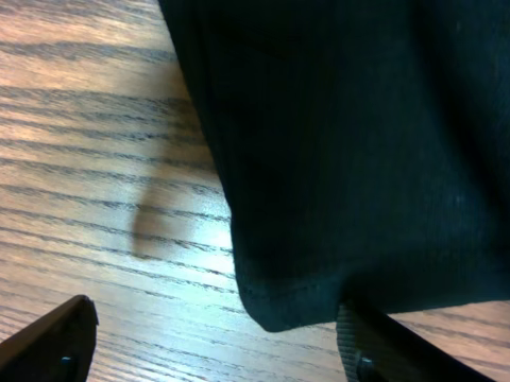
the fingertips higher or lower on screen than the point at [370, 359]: Higher.
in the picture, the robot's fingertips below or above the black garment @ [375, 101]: Below.
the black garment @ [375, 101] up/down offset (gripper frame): 5.6 centimeters up.
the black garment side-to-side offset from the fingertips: 3.9 centimeters to the right.
